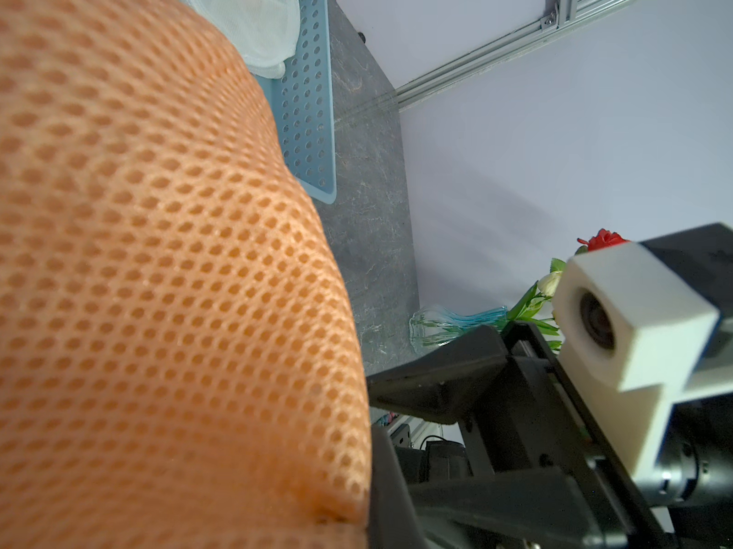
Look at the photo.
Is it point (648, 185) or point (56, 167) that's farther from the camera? Point (648, 185)
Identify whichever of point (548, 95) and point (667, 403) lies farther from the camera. Point (548, 95)
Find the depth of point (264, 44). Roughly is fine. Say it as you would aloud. Thirty-one centimetres
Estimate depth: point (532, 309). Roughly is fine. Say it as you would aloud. Fifty-seven centimetres
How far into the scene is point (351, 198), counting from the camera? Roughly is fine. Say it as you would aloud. Fifty-two centimetres
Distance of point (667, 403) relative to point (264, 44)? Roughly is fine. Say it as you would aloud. Thirty-nine centimetres
